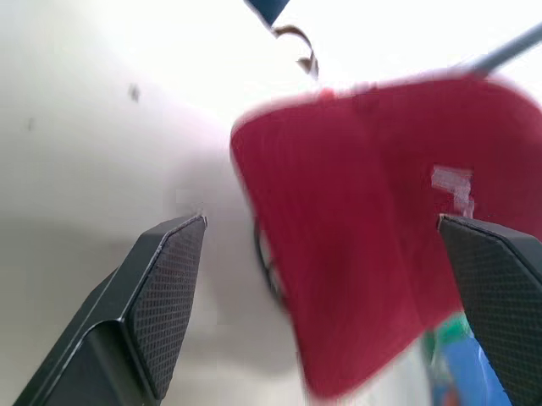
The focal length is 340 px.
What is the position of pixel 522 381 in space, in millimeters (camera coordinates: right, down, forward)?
(53, 37, 69)

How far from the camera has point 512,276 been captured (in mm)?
67

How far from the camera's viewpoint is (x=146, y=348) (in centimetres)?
6.2

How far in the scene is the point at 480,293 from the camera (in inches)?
3.14

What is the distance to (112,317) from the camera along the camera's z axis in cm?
5.6

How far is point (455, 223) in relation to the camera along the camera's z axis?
0.307 ft

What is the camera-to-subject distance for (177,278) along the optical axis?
0.079m

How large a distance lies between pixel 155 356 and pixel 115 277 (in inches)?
0.68

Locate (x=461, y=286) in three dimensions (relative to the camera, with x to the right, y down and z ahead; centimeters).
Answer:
(5.3, 2.3, 9.0)

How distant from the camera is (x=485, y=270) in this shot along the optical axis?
7.7 cm

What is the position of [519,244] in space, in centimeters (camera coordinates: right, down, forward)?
(5.3, 0.9, 7.0)

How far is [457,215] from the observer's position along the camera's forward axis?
13.4cm

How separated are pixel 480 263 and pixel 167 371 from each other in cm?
7.6

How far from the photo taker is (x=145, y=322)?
0.062 m
